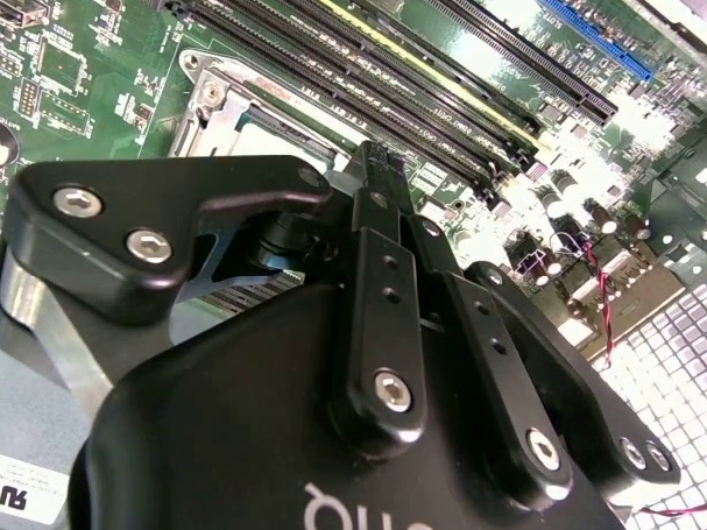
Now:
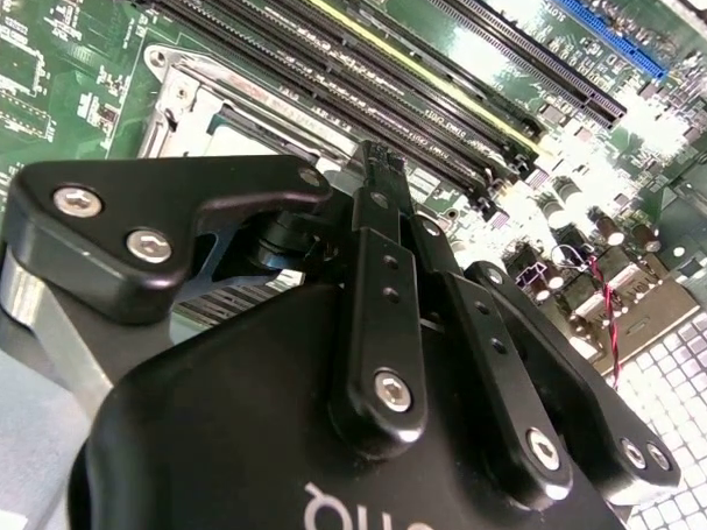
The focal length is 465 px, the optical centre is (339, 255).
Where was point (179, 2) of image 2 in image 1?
[213, 11]
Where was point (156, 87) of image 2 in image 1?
[189, 88]
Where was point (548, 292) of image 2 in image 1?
[547, 278]
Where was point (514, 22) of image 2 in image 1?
[516, 29]
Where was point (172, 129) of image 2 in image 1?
[203, 127]
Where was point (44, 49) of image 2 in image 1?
[87, 53]
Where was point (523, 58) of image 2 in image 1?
[524, 62]
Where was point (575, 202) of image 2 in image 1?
[572, 193]
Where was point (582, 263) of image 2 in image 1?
[579, 250]
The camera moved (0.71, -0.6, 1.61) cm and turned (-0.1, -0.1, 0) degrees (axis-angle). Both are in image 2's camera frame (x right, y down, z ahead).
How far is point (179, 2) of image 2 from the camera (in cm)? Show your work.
In image 1: (213, 11)
Lens distortion: small
Corrected for the turn = (213, 11) rotated by (0.1, 0.1, 0) degrees = (214, 10)
Parallax in x = 214 - 179 = 35 px
Pixels from centre = 214 - 339 = -125 px
Depth = (focal length * move right - pixels from centre * move ahead) / parallax = (465 * 0.71 - (-125) * 1.61) / 35 = (330.15 - (-201.25)) / 35 = 531.4 / 35 = 15.2 cm
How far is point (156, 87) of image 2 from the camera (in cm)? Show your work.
In image 1: (189, 88)
Lens distortion: small
Corrected for the turn = (189, 88) rotated by (0.1, 0.1, 0) degrees = (190, 87)
Parallax in x = 190 - 156 = 34 px
Pixels from centre = 190 - 339 = -149 px
Depth = (focal length * move right - pixels from centre * move ahead) / parallax = (465 * 0.71 - (-149) * 1.61) / 34 = (330.15 - (-239.89)) / 34 = 570.04 / 34 = 16.8 cm
